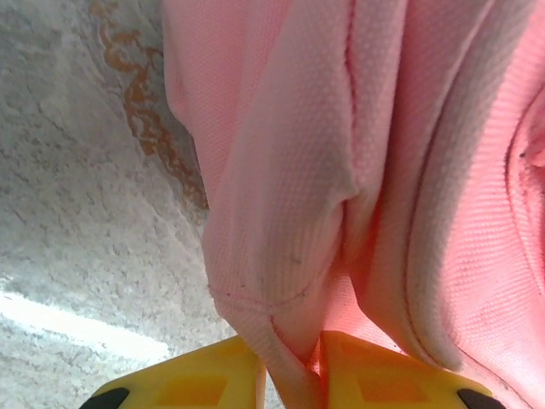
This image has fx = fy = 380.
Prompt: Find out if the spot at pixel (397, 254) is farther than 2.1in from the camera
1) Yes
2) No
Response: 1

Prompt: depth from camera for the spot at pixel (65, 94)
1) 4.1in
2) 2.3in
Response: 1

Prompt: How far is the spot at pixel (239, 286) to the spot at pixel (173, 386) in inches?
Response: 0.8in.

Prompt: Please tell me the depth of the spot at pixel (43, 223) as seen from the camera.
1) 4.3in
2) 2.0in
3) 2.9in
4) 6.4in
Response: 1

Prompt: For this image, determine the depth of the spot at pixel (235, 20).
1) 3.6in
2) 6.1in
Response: 1

